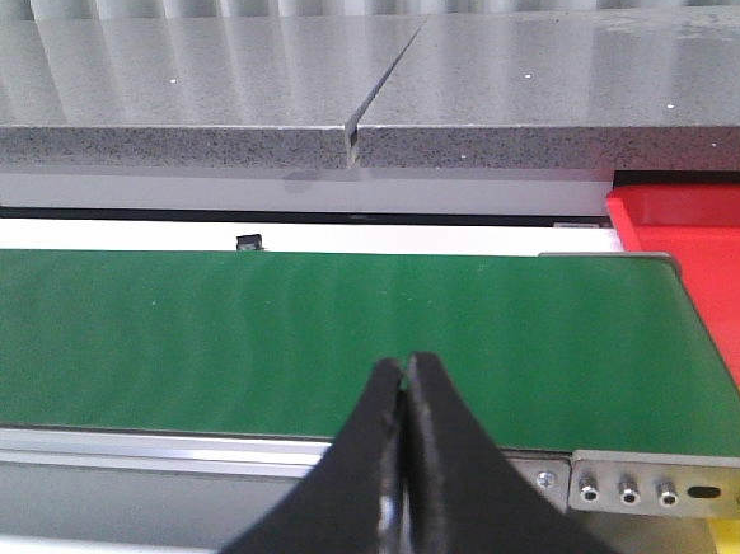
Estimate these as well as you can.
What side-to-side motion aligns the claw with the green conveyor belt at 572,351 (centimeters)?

7.5 cm right

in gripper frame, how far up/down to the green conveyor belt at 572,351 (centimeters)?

8.3 cm down

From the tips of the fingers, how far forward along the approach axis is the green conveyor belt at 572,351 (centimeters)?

15.8 cm

